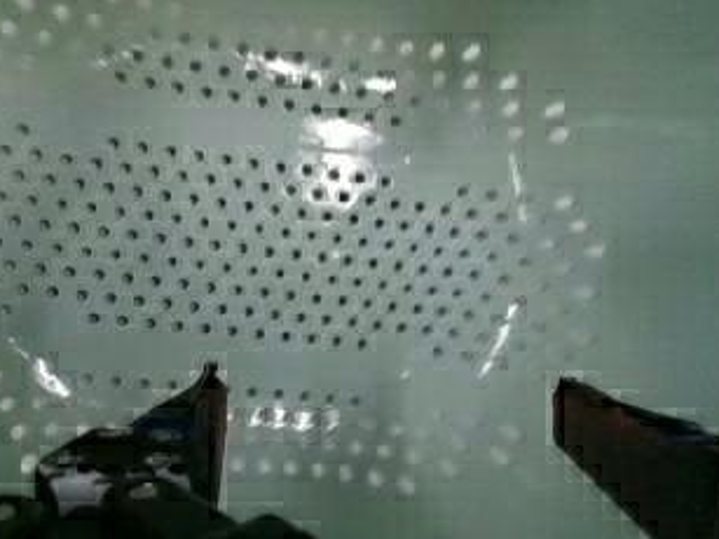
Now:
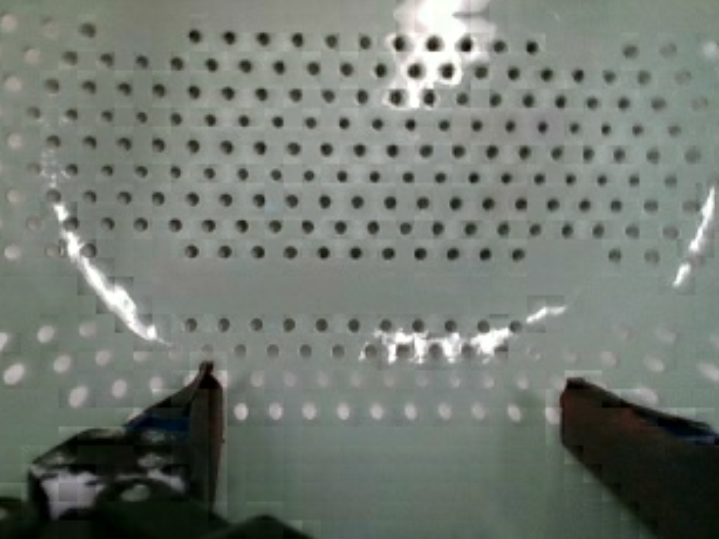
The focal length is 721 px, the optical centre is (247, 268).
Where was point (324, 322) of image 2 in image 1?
out of view
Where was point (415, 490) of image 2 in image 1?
out of view
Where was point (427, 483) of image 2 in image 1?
out of view
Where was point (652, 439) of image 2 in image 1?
on the gripper
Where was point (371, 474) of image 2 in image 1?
out of view
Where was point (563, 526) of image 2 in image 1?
out of view
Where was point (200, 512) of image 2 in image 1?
on the gripper
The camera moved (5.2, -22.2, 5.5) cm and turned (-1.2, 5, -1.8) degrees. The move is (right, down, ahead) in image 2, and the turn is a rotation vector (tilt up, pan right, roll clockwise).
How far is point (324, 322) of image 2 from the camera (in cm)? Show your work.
Same point in image 1: out of view, so can't triangulate
Estimated depth ≈ 19.1 cm
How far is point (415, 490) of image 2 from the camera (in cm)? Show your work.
Same point in image 1: out of view, so can't triangulate
Estimated depth ≈ 19.0 cm
